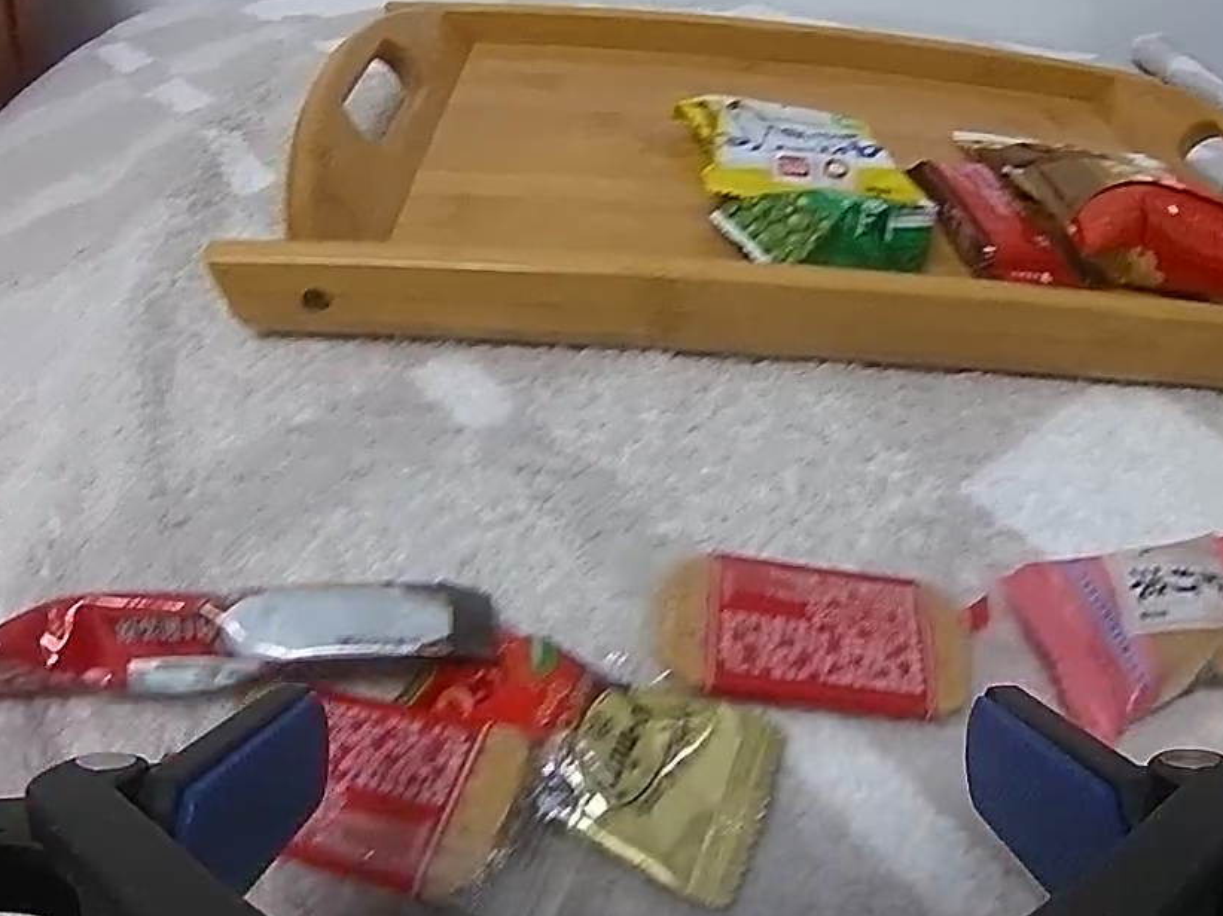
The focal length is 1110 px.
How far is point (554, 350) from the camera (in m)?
0.300
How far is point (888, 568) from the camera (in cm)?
24.9
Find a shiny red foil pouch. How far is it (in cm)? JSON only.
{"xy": [1170, 237], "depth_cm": 32.0}
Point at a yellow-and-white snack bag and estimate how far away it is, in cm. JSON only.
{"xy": [790, 147], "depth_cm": 36.9}
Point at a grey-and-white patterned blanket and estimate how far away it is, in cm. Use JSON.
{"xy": [69, 445], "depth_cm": 26.1}
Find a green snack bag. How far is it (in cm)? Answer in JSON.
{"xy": [835, 229], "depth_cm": 30.6}
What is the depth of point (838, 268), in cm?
31.3
